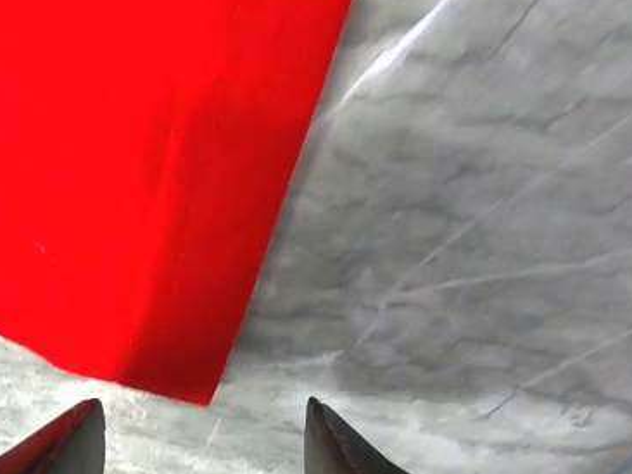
The gripper needs to line up with the red cloth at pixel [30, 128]; what side-to-side move does that take?
A. left: 1.2 in
B. right: 1.2 in
A.
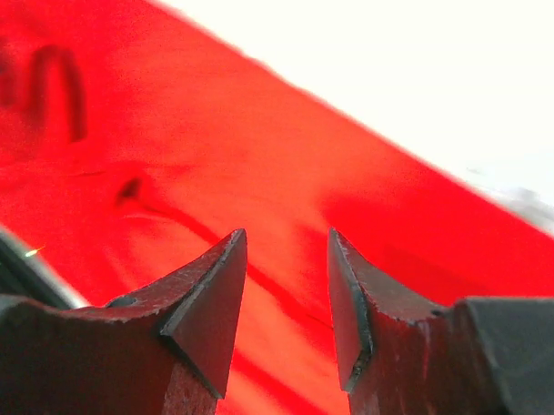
The gripper needs to line up with the red cloth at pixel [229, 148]; what side-to-side move does that take?
A. left: 1.4 in
B. right: 1.4 in
A.
